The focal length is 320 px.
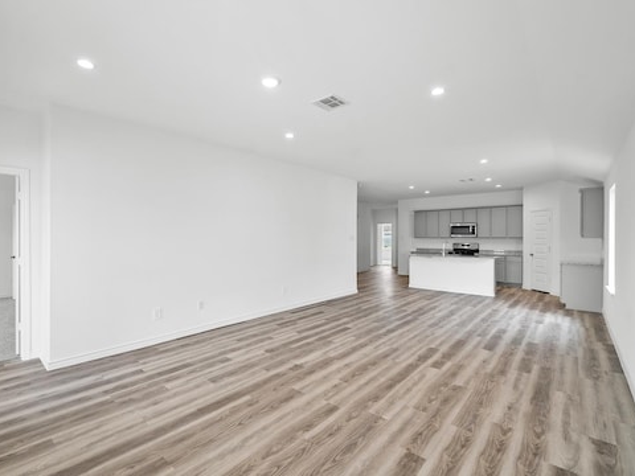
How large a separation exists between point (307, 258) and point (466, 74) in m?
4.35

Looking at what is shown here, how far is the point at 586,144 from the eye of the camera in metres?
4.23

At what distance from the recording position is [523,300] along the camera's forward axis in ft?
23.2

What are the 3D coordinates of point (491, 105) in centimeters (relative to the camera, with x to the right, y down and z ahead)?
(171, -131, 321)

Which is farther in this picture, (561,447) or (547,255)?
(547,255)

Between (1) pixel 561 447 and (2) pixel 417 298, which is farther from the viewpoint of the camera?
(2) pixel 417 298

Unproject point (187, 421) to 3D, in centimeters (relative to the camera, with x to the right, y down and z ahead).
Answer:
(-99, 138, 234)

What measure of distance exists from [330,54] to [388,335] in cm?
356

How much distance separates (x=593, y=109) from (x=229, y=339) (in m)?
4.64

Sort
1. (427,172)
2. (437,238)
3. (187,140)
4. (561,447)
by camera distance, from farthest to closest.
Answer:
1. (437,238)
2. (427,172)
3. (187,140)
4. (561,447)

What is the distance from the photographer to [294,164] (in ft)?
19.6

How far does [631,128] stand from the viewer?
3.32 metres

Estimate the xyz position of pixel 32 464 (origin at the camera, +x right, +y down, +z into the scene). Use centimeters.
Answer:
(-175, 139, 185)

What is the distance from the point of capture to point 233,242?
488cm

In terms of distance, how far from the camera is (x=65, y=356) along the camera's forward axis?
322 cm

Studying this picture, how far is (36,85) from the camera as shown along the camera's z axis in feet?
8.99

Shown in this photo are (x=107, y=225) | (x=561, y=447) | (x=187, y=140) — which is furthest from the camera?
(x=187, y=140)

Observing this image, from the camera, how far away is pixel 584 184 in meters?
7.20

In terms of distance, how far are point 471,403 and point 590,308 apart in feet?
16.5

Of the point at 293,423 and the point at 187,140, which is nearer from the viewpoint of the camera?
the point at 293,423

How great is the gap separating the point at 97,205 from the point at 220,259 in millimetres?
1752

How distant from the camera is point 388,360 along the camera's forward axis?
357cm

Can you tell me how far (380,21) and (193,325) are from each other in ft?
13.3
